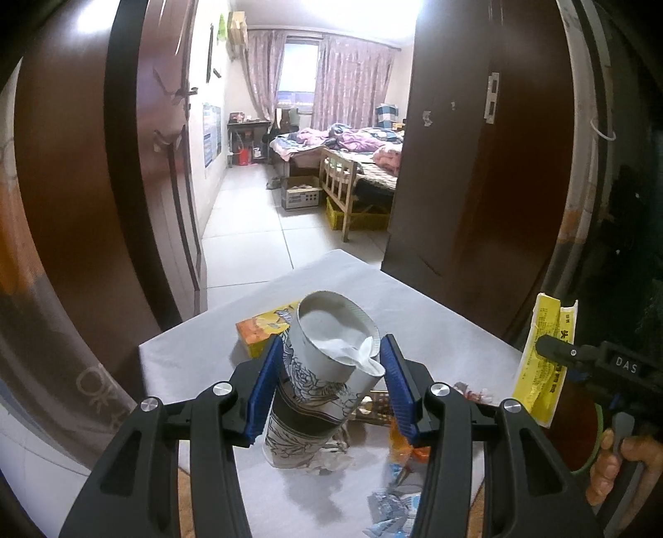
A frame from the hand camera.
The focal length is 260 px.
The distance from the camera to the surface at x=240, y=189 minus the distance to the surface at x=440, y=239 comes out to 166 cm.
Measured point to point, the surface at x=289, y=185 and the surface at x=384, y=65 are 355 cm apart.
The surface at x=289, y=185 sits 201 cm from the camera.
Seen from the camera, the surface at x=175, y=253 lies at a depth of 63 cm.
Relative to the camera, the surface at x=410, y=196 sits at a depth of 98 cm.
